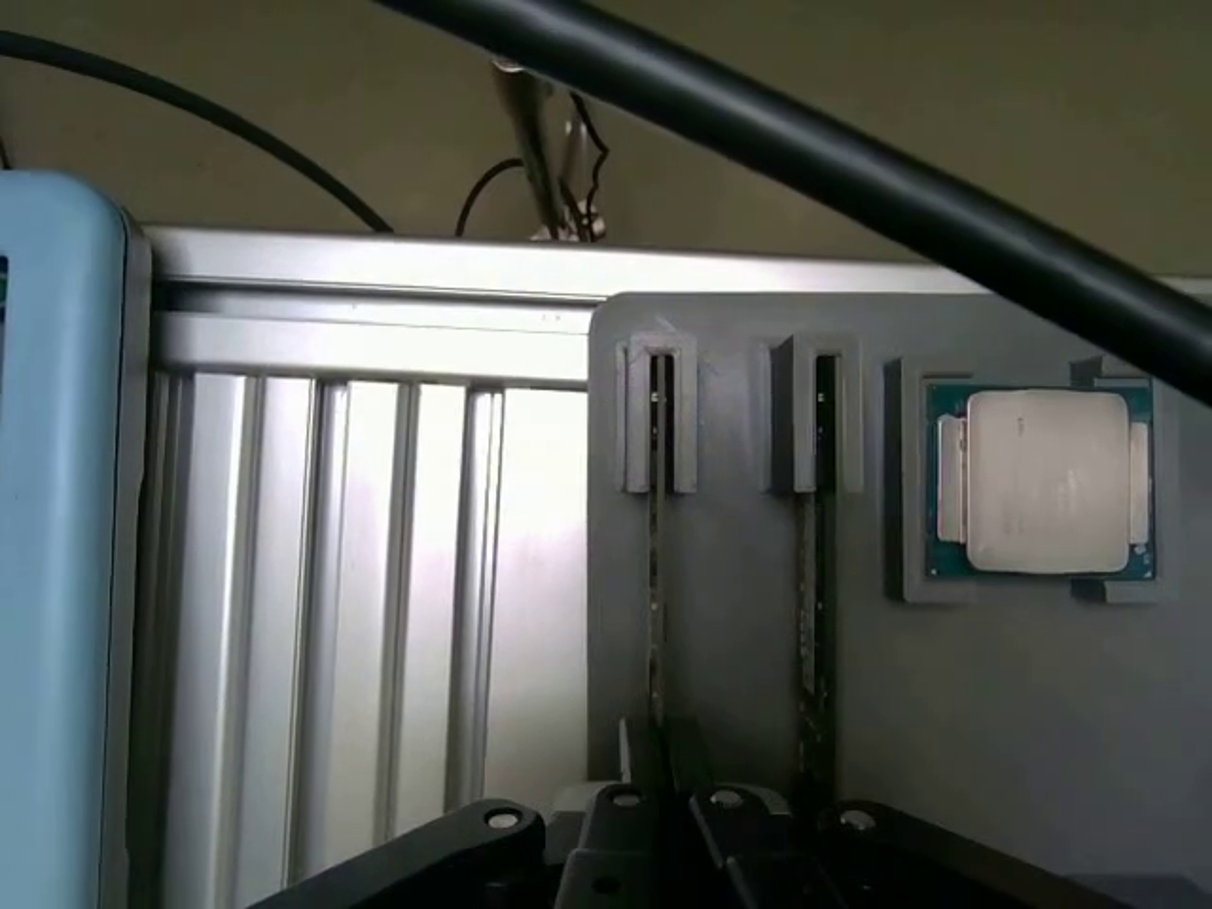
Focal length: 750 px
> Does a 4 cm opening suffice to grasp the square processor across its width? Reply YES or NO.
NO
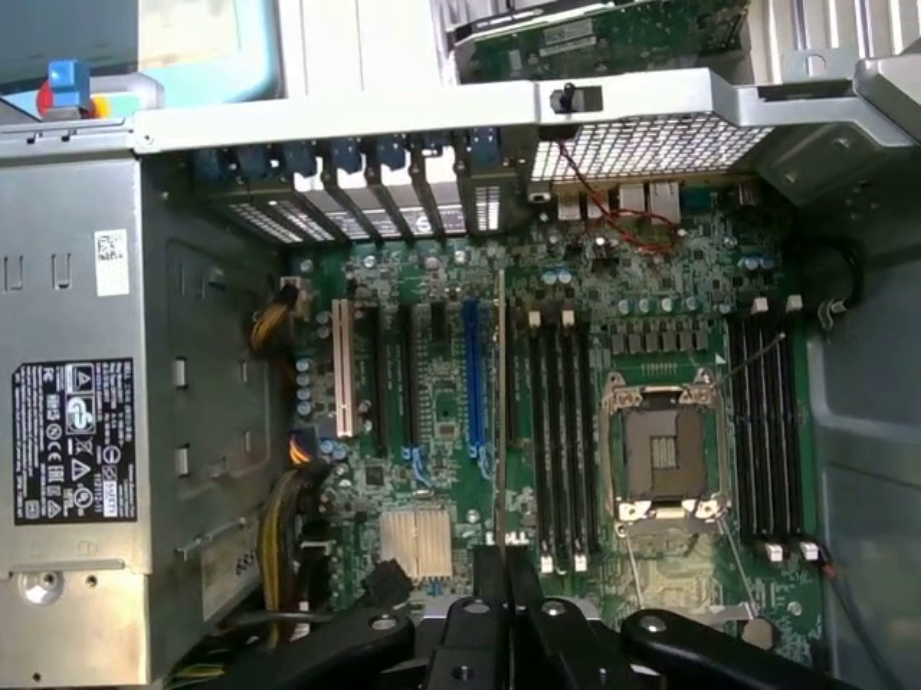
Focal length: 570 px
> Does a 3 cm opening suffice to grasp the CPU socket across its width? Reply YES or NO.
NO
